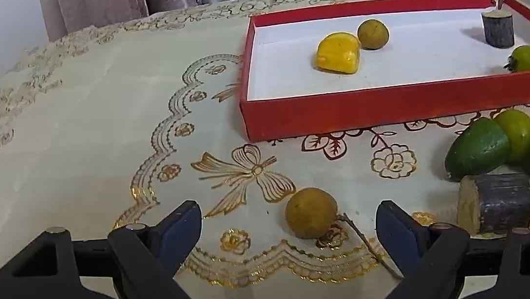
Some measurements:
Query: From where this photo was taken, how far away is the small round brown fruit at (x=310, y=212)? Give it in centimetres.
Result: Roughly 18.1 centimetres
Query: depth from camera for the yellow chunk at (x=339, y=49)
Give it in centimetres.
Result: Roughly 31.8 centimetres
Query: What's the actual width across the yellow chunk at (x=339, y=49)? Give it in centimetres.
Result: Roughly 3.9 centimetres
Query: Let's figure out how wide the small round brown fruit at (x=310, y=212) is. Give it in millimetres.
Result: Roughly 27 millimetres
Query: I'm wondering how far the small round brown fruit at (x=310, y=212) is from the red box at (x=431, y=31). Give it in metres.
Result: Roughly 0.288 metres
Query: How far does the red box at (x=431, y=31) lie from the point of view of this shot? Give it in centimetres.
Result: Roughly 38.0 centimetres
